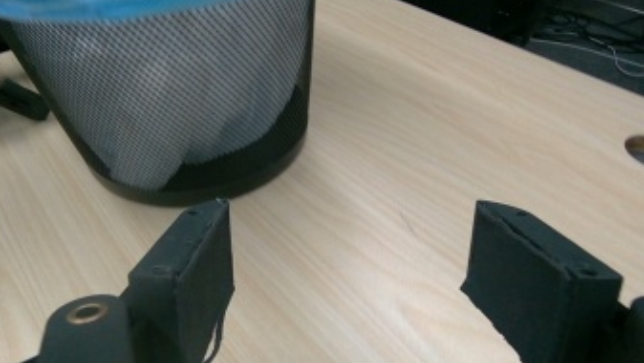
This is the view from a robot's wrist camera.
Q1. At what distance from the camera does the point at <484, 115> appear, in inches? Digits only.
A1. 15.4

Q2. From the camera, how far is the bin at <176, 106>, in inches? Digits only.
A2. 10.0

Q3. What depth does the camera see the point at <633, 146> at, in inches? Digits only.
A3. 14.8

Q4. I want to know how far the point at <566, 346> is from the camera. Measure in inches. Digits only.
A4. 2.8

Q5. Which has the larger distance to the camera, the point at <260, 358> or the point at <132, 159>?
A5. point at <132, 159>

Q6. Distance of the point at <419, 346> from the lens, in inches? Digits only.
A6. 9.0

